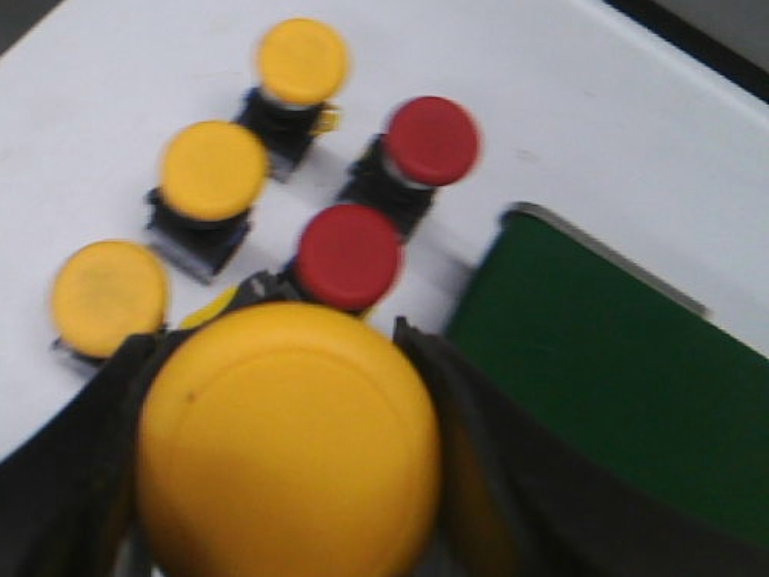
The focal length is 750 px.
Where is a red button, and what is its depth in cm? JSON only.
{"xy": [432, 136], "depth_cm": 28.5}
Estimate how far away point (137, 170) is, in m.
0.342
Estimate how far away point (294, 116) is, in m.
0.305
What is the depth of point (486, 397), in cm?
9.9
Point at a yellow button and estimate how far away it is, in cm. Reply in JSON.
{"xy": [288, 456], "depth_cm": 9.3}
